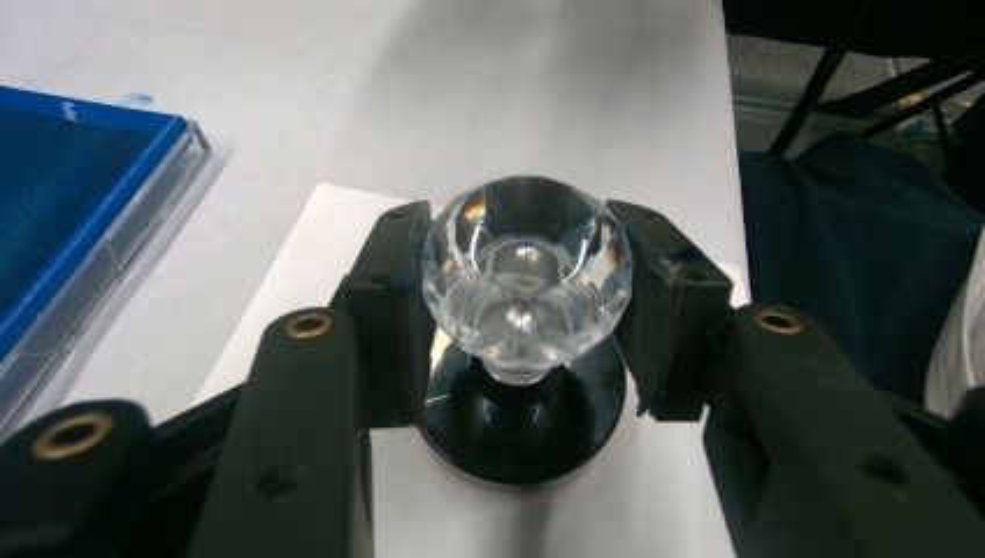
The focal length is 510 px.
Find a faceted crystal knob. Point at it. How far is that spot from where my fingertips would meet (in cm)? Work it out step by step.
Where the fingertips would meet: pixel (515, 257), depth ≈ 10.8 cm
Faceted crystal knob: pixel (528, 261), depth ≈ 8.3 cm
Ahead = object depth − fingertip depth = 8.3 − 10.8 = -2.5 cm
Right of the fingertips ≈ 0.1 cm
Down from the fingertips ≈ 0.2 cm
Straight-line distance = √(ahead² + right² + down²) = √((-2.5)² + 0.1² + 0.2²) = 2.5 cm
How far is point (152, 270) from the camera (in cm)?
15.2
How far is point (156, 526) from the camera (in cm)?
6.0
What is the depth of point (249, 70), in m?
0.20
